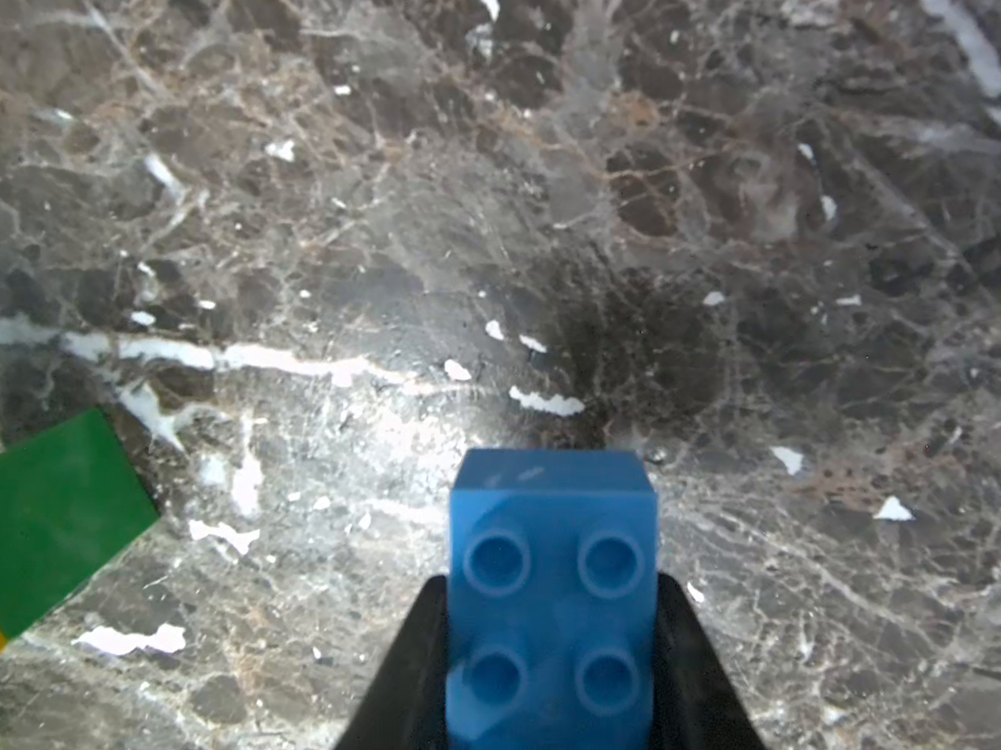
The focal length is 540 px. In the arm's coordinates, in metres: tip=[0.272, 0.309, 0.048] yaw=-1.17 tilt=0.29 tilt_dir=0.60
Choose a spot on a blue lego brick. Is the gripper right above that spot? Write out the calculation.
Blue lego brick: pixel (551, 598)
Spot straight below the gripper: (547, 601)
Offset right in the image: about 0.002 m
Offset up in the image: about 0.010 m
Image right, in the arm's axes = (cos(yaw), sin(yaw)) = (cos(-1.17), sin(-1.17)) = (0.390, -0.921)
Image up, in the arm's axes = (-sin(yaw), cos(yaw)) = (0.921, 0.390)
Move = offset right * image right + offset up * image up = 0.002 * (0.390, -0.921) + 0.010 * (0.921, 0.390) = (0.010, 0.002) m
New position = tip + move = (0.272, 0.309) + (0.010, 0.002) = (0.282, 0.311) m
Distance to move = sqrt(0.010^2 + 0.002^2) = 0.010 m
Lined up (within 0.02 m)? 0.010 < 0.02, so yes
